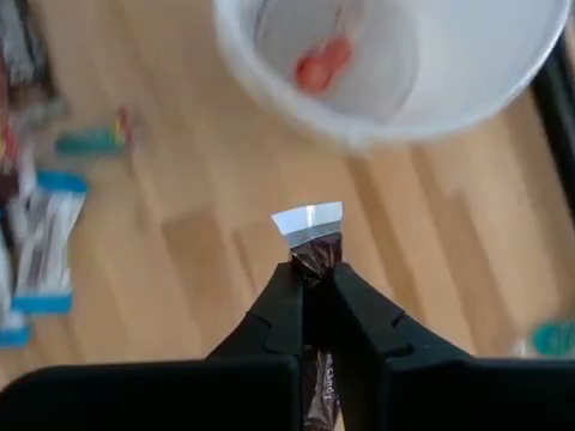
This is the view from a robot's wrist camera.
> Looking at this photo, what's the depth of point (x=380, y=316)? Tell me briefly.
Relative to the camera, point (x=380, y=316) sits at a depth of 2.9 in.
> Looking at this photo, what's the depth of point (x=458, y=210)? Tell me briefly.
Relative to the camera, point (x=458, y=210) sits at a depth of 10.8 in.
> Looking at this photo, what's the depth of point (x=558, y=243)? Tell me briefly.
Relative to the camera, point (x=558, y=243) sits at a depth of 11.0 in.
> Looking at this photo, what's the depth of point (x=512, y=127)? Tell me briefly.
Relative to the camera, point (x=512, y=127) sits at a depth of 10.8 in.
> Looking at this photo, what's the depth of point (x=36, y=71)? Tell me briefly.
Relative to the camera, point (x=36, y=71) sits at a depth of 9.7 in.
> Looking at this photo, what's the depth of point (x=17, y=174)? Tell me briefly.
Relative to the camera, point (x=17, y=174) sits at a depth of 9.6 in.
